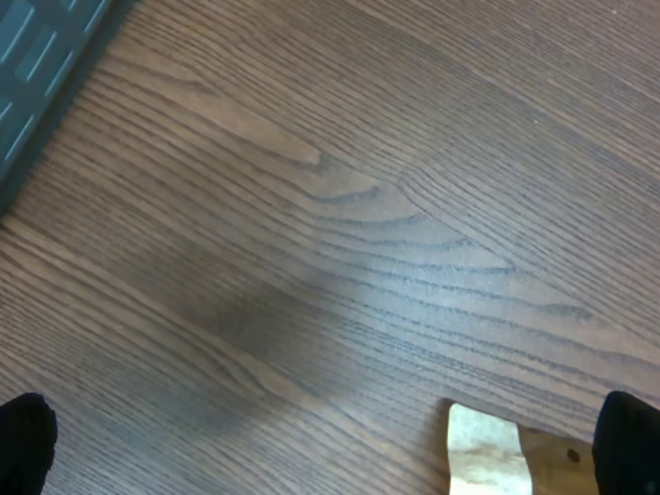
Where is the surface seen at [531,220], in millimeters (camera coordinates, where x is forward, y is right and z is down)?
(296, 122, -17)

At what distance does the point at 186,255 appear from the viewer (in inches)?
10.94

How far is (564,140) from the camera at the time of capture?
0.30 m

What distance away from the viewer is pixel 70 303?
271 mm

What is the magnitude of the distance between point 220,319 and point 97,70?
164 millimetres

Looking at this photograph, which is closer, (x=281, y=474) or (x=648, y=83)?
(x=281, y=474)

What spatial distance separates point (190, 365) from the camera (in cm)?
27.5

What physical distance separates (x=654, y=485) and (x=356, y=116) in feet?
0.80

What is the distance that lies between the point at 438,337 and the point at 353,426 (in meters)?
0.07

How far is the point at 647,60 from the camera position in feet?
1.01

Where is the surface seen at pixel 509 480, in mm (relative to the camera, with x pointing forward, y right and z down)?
(250, 93, 121)

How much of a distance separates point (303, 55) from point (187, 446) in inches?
9.46

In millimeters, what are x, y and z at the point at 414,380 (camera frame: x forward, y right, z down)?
(285, 50, 78)

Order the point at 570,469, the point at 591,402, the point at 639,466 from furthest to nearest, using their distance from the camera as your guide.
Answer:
the point at 591,402 → the point at 570,469 → the point at 639,466

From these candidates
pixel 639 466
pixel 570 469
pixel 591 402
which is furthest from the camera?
pixel 591 402

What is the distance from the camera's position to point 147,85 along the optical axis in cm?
28.1

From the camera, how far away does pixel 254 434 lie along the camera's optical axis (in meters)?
0.28

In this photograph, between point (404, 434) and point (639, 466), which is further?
point (404, 434)

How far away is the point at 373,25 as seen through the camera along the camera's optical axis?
0.967 ft

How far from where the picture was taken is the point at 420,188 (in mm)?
291

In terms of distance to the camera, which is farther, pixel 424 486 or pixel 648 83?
pixel 648 83

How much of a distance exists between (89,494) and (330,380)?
0.15m

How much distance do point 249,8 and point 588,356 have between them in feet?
0.96
